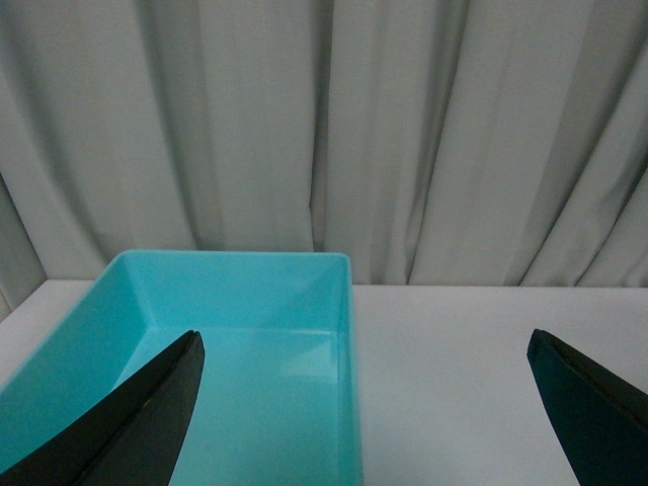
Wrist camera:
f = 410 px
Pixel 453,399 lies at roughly 0.391 m from the camera.
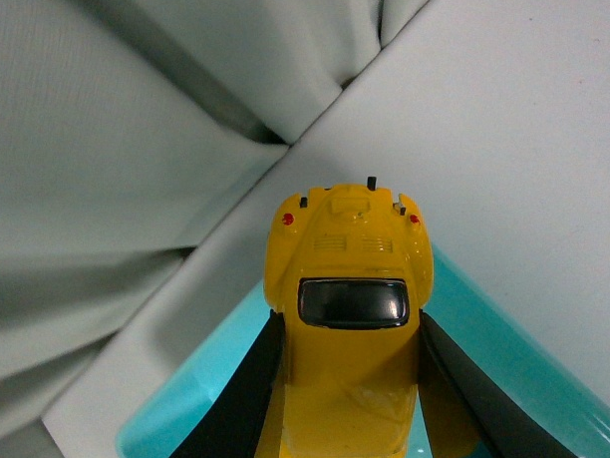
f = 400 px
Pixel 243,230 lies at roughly 0.348 m from the camera.
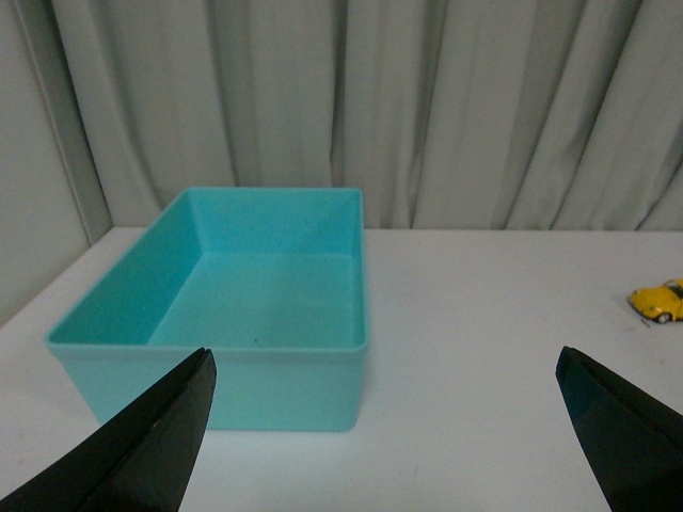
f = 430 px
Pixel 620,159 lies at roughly 0.599 m from the camera.
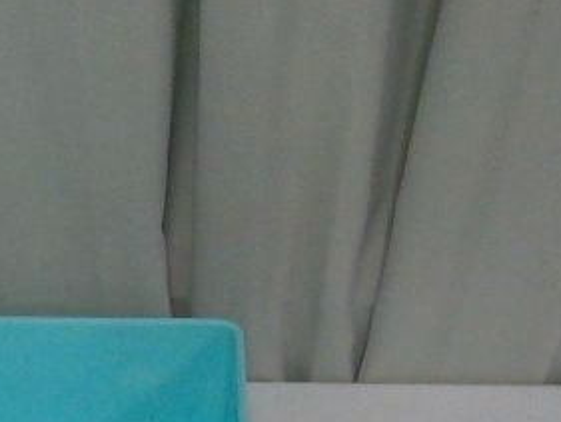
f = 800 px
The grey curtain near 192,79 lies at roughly 0.437 m from the camera.
